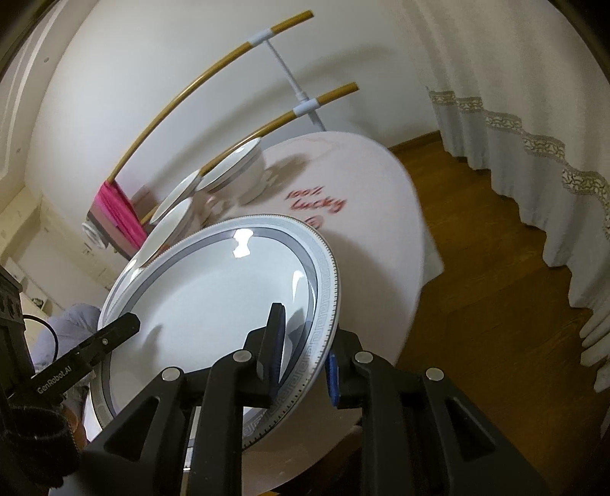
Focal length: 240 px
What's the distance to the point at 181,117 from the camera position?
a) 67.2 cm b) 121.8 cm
b)

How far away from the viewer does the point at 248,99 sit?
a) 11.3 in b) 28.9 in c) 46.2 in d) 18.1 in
c)

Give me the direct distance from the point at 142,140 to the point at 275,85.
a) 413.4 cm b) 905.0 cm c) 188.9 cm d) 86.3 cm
d)

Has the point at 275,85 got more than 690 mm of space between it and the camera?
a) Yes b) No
a)

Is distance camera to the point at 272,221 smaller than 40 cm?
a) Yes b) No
a)

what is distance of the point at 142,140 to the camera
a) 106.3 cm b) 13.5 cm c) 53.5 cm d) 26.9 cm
a)

